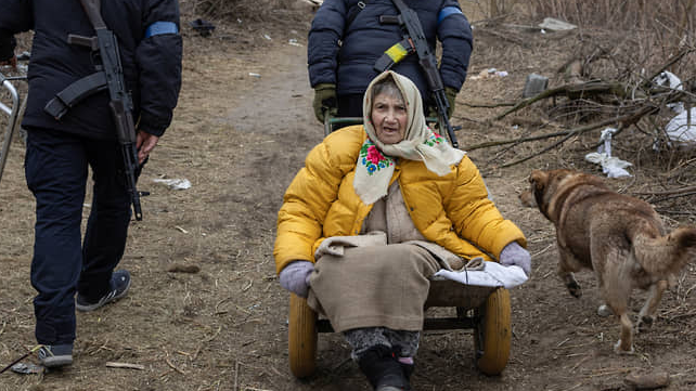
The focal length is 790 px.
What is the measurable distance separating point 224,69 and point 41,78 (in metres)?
8.48

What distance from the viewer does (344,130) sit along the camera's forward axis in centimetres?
375

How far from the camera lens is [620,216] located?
3.69 metres

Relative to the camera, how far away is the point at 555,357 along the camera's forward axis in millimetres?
3886

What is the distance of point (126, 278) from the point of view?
4577 millimetres

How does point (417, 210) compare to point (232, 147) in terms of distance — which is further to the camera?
point (232, 147)

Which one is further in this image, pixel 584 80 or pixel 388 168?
pixel 584 80

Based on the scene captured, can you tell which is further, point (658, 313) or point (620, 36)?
point (620, 36)

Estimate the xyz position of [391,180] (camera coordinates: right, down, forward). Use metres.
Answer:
(0.20, -0.07, 3.59)

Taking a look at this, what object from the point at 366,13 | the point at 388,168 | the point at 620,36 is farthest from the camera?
the point at 620,36

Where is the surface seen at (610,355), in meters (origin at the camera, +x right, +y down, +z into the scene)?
(1.23, 0.75, 3.70)

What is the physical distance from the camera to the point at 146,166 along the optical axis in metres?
7.29

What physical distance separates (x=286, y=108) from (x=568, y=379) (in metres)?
6.67

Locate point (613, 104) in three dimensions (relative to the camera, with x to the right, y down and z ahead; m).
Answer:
(2.48, -0.85, 7.31)

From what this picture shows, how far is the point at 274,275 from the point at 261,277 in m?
0.10

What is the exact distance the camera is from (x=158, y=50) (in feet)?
12.1

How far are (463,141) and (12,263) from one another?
4.84 meters

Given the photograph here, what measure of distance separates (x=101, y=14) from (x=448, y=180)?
1765mm

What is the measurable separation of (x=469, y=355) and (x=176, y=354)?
1474mm

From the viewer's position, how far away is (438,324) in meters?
3.63

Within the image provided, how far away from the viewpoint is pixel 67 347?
361cm

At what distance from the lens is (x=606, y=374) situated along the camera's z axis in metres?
3.53

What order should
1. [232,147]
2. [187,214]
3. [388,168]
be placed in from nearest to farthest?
1. [388,168]
2. [187,214]
3. [232,147]
